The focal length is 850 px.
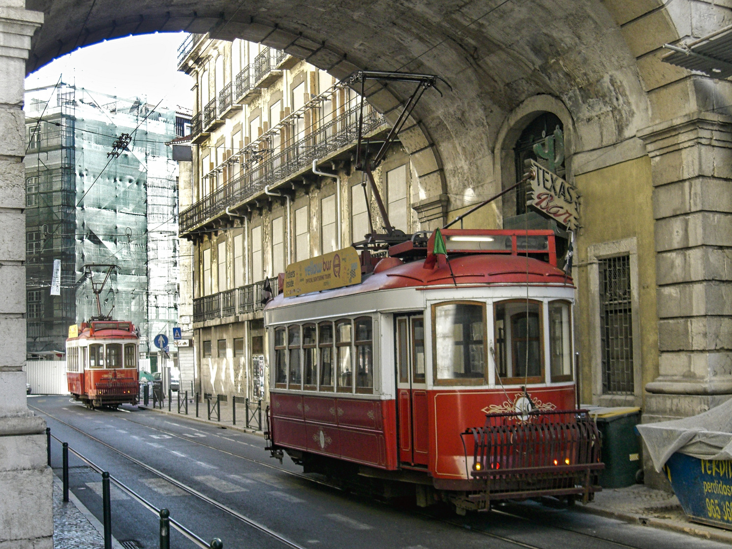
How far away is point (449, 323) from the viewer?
944 cm

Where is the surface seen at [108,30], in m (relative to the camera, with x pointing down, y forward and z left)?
(-4.08, 14.23, 4.30)

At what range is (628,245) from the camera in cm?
1266

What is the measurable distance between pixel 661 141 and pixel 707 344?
9.50ft

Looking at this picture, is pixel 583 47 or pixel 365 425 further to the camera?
pixel 583 47

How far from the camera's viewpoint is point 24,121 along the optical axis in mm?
7801

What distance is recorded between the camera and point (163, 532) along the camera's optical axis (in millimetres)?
6000

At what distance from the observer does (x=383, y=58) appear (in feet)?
55.3

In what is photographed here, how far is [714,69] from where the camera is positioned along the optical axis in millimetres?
10656

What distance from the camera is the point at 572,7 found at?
40.8 feet

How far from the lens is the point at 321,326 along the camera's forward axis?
11.7 metres

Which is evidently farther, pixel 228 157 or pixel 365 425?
pixel 228 157

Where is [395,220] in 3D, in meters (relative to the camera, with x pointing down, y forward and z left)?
(-1.43, 22.75, -0.79)

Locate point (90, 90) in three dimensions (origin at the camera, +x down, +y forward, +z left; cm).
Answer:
(-1137, 5278, 1707)

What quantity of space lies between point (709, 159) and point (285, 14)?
25.9ft

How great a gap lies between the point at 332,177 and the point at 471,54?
36.5ft

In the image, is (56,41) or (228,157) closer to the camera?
(56,41)

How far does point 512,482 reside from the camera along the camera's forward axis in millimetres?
8914

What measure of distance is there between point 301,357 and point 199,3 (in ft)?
21.3

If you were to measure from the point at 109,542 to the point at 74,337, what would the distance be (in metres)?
28.3

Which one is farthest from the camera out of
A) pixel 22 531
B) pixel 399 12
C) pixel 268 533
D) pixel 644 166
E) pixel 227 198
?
pixel 227 198

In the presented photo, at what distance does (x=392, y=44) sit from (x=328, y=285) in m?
6.50

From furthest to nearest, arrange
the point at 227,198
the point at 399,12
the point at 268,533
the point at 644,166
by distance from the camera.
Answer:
the point at 227,198 → the point at 399,12 → the point at 644,166 → the point at 268,533
